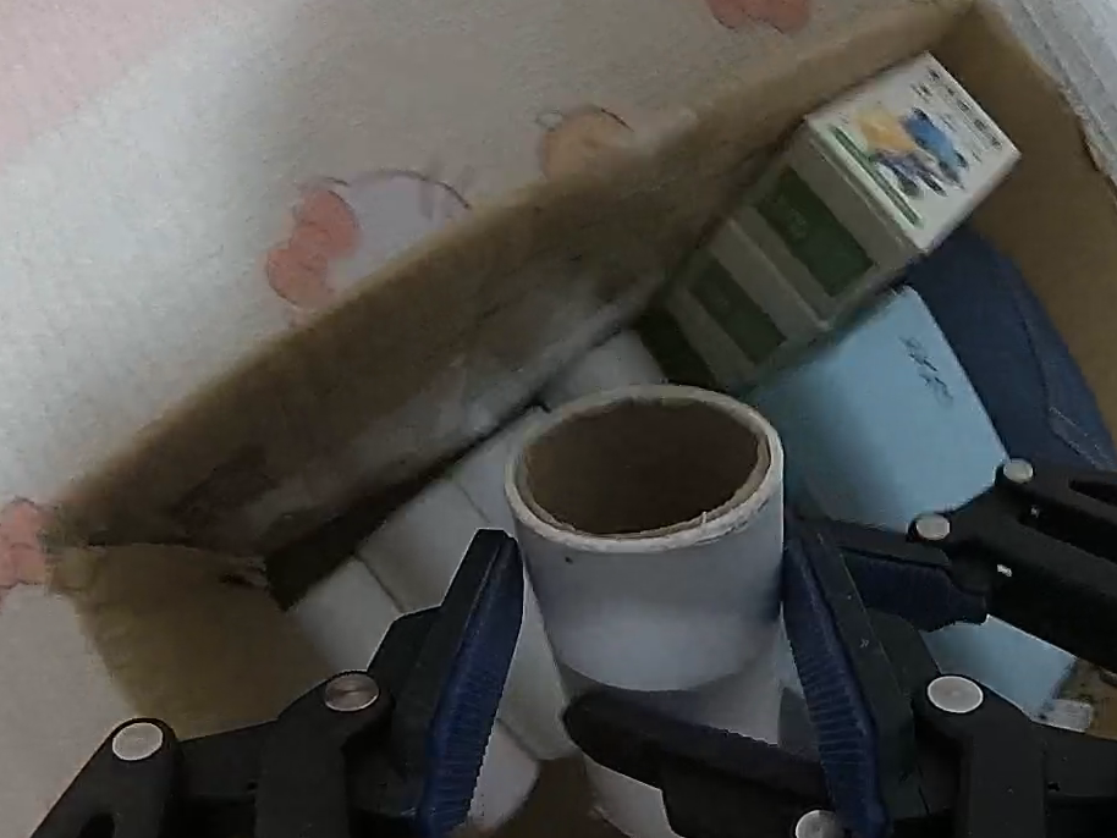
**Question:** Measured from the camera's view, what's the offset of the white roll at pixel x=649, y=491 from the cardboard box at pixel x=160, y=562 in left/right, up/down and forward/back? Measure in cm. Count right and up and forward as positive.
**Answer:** [+8.3, +0.9, +4.0]

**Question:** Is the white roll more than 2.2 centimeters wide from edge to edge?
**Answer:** yes

